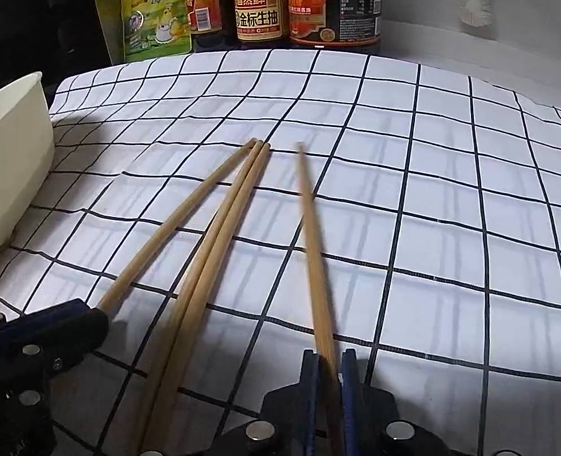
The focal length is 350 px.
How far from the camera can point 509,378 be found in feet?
0.349

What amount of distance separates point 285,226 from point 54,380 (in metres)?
0.138

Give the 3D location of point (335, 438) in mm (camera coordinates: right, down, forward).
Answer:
(17, 71, 102)

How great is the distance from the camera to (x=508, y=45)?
32.1 cm

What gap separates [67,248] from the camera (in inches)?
7.39

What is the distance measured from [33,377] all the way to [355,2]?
1.205 feet

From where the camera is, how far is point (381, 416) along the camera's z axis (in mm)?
78

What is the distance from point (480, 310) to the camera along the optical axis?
0.131 metres

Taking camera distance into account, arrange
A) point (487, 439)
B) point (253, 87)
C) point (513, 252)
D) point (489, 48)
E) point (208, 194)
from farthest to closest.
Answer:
point (489, 48) > point (253, 87) > point (208, 194) > point (513, 252) > point (487, 439)

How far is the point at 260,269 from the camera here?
0.520 ft

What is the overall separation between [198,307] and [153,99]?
0.864 ft

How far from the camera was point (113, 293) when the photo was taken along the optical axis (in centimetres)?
15.7

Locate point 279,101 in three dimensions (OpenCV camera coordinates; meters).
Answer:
(-0.003, -0.106, 0.279)

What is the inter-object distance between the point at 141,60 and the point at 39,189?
12.08 inches

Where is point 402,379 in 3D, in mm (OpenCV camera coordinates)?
(45, 56, 115)

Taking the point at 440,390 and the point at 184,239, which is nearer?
the point at 440,390

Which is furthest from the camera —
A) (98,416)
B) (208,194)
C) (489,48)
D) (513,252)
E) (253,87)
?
(489,48)

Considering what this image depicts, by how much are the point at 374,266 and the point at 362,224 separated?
0.090 feet

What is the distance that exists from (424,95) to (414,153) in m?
0.082

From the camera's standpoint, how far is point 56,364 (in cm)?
10.3

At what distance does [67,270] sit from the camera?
0.175 m

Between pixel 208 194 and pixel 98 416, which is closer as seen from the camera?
pixel 98 416

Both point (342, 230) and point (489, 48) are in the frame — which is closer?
point (342, 230)
